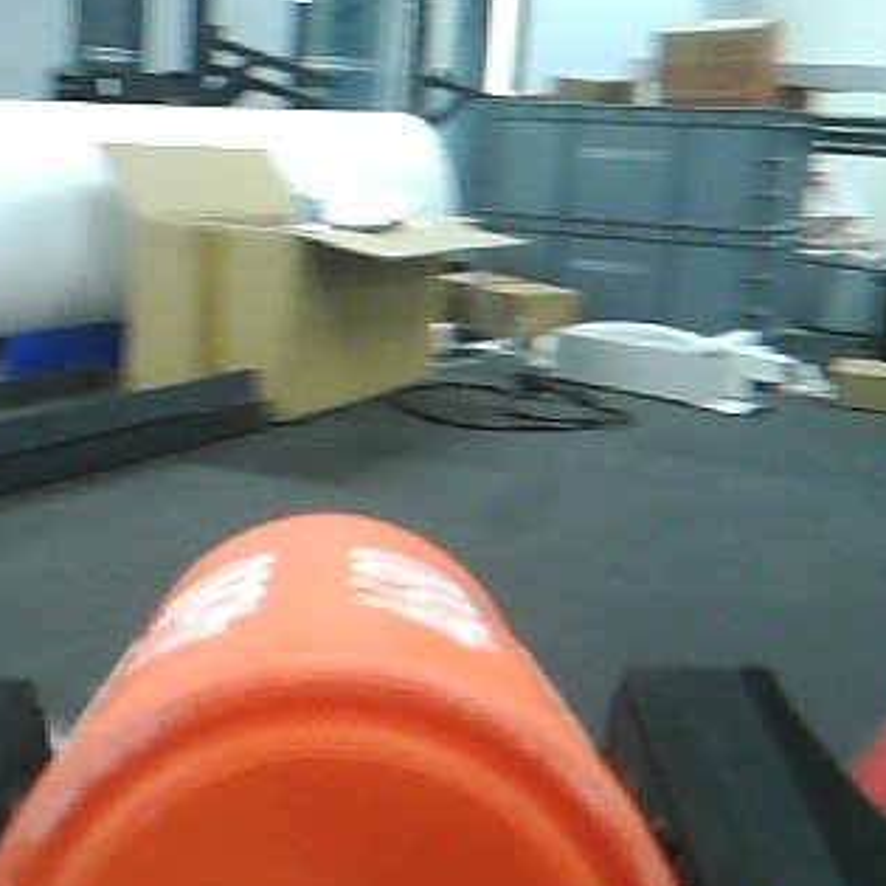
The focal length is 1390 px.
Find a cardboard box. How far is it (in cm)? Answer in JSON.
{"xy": [324, 307], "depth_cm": 186.1}
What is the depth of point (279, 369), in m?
1.812
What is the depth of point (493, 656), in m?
0.102
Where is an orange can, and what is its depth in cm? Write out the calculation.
Location: (324, 862)
Opposite edges: (21, 808), (634, 808)
Size in the image = 634 - 21 = 613 px
Actual size ≈ 4.0 cm
Depth = focal length × actual size / size in the image = 1390 × 4.0 / 613 = 9.1 cm
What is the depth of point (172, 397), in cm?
166.3
